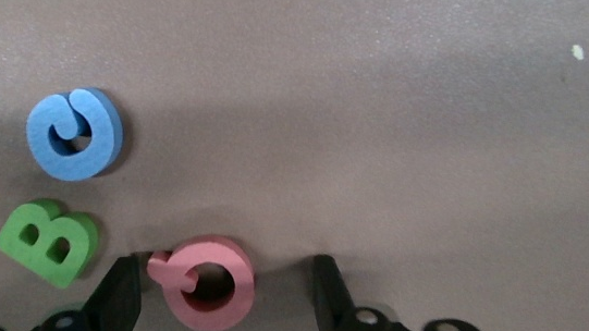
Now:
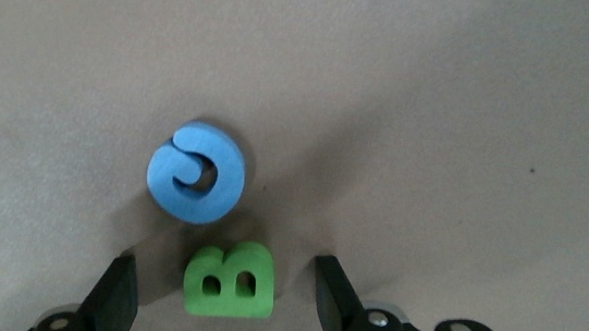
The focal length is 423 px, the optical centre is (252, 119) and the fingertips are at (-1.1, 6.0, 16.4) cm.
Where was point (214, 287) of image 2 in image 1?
[31, 237]
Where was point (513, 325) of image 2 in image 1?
out of view
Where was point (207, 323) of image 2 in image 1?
[7, 264]
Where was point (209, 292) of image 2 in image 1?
[24, 238]
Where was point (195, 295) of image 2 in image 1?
[11, 234]
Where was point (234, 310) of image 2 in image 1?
[37, 267]
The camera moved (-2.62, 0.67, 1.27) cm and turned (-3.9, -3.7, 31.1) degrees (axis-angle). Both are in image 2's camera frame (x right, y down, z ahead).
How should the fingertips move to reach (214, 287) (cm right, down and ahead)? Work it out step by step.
Same point in image 1: (31, 237)
Lens distortion: small
Without the rotation = (31, 237) rotated by (3.9, 3.7, -31.1) degrees = (148, 290)
Parallax in x = 148 - 214 = -66 px
Pixels from centre = 148 - 252 = -104 px
Depth = (focal length * move right - pixels from centre * move ahead) / parallax = (423 * (-2.62) - (-104) * 1.27) / (-66) = (-1108.26 - (-132.08)) / (-66) = -976.18 / (-66) = 14.8 cm
Right of the camera = (x - centre x) * depth / focal length = (214 - 252) * 14.8 / 423 = -1.3 cm
Down from the camera = (y - centre y) * depth / focal length = (287 - 119) * 14.8 / 423 = 5.9 cm
Offset = (right, down, depth) - fingertips = (-1.3, 5.9, 14.8) - (-1.1, 6.0, 16.4) = (-0.2, -0.1, -1.6) cm
Between the fingers? yes
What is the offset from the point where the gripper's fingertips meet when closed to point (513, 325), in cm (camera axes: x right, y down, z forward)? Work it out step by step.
Same point in image 1: out of view, so can't triangulate
Depth by eye ~ 15.0 cm
Right of the camera ~ 9.4 cm
Down from the camera ~ 7.4 cm
Offset = (right, down, depth) - fingertips = (9.4, 7.4, 15.0) - (-1.1, 6.0, 16.4) = (10.5, 1.4, -1.4) cm
Between the fingers? no
